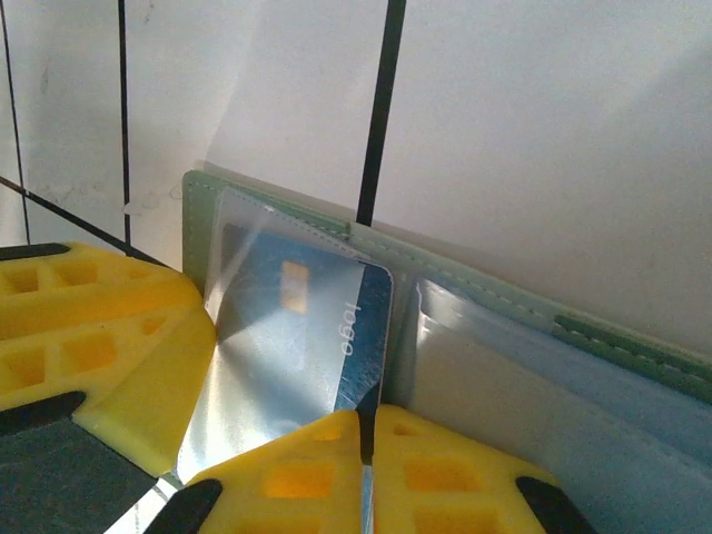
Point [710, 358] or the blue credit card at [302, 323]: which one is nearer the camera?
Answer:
The closer one is point [710, 358].
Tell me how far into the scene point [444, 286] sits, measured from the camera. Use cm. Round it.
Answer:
8 cm from the camera.
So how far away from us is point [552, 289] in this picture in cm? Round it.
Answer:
Close to 7 cm.
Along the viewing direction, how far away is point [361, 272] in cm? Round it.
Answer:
9 cm from the camera.
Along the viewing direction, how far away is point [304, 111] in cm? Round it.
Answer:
Point [304, 111] sits about 10 cm away.
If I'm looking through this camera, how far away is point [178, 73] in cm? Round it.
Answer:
That's 12 cm.
